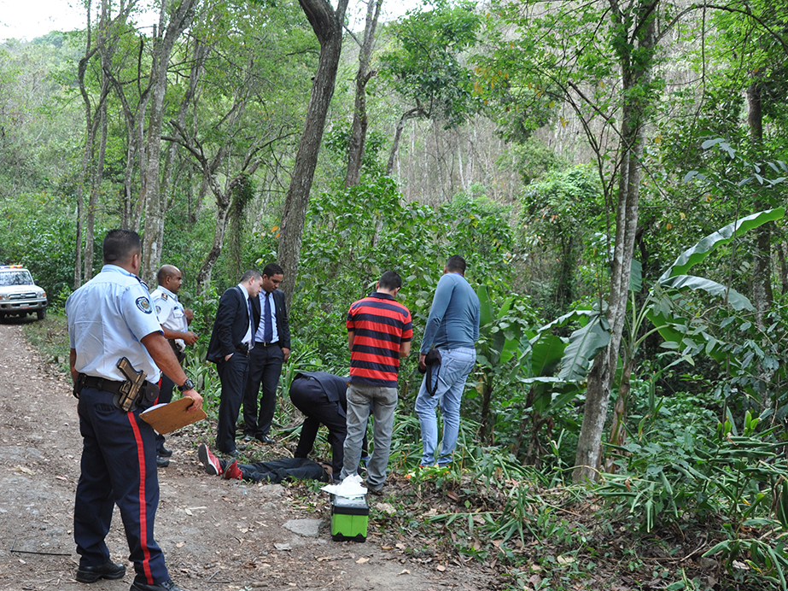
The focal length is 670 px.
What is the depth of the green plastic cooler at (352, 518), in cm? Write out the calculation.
Opposite edges: (357, 497), (357, 541)
Real span ≈ 34.2 cm
Span in the image = 541 − 497 = 44 px
Depth = focal length × real span / span in the image = 670 × 34.2 / 44 = 520.8 cm
